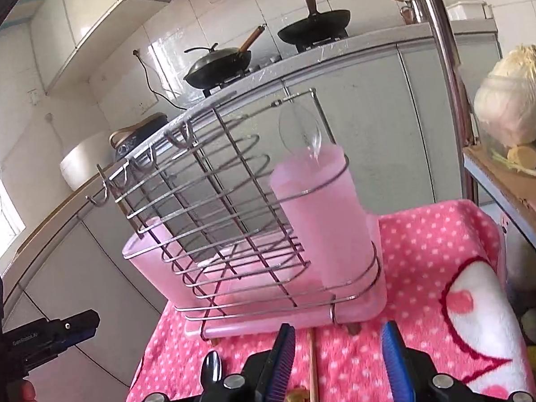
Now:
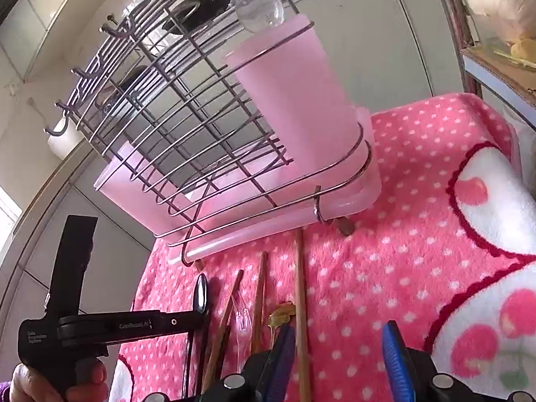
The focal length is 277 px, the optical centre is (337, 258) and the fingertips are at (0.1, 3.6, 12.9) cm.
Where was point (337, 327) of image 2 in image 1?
out of view
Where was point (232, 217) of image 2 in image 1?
[254, 308]
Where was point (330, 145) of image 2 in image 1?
[350, 266]
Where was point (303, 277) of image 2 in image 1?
[315, 366]
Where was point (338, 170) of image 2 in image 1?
[353, 285]
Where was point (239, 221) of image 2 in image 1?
[260, 313]
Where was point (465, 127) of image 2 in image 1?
[460, 240]
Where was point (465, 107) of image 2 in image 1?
[462, 218]
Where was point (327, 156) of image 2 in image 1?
[347, 274]
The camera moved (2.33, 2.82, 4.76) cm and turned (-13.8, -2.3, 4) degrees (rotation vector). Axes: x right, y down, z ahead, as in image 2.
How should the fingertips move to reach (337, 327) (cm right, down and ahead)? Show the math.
Match in image 1: out of view, so can't triangulate
Depth by eye: about 19.1 cm
Right of the camera = (x - centre x) * depth / focal length = (337 - 337) * 19.1 / 277 = 0.0 cm
Down from the camera = (y - centre y) * depth / focal length = (327 - 258) * 19.1 / 277 = 4.8 cm
From the fingertips = (right, down, depth) - fingertips = (0.0, 4.8, 19.1) - (0.1, 3.6, 12.9) = (-0.1, 1.2, 6.2) cm
Between the fingers? no
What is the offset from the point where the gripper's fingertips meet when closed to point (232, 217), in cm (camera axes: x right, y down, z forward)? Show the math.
Match in image 1: (254, 308)
Lens distortion: too large to triangulate
Depth by eye: about 25.6 cm
Right of the camera: about -10.3 cm
Down from the camera: about -4.0 cm
From the fingertips = (right, down, depth) - fingertips = (-10.3, -4.0, 25.6) - (0.1, 3.6, 12.9) = (-10.4, -7.6, 12.7) cm
Between the fingers? no
